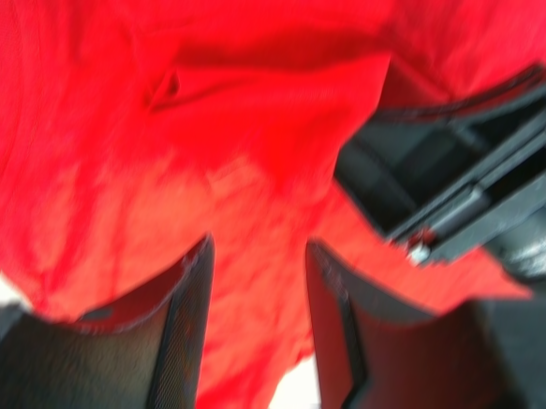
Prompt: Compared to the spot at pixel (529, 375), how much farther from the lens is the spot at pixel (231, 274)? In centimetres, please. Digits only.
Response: 23.5

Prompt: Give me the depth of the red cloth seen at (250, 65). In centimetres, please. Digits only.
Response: 18.6

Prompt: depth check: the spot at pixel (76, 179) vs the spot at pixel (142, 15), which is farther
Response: spot at pixel (76, 179)

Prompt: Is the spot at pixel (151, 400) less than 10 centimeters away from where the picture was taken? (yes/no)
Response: Yes.

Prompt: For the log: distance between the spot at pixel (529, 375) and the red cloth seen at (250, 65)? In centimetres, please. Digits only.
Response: 18.0

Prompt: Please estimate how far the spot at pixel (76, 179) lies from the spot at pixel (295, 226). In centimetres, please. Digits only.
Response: 14.4

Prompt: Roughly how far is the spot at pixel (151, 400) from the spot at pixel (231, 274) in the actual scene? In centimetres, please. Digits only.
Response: 20.0

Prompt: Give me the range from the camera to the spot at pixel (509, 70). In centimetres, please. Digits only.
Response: 25.2

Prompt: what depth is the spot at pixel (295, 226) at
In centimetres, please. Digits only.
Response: 26.5

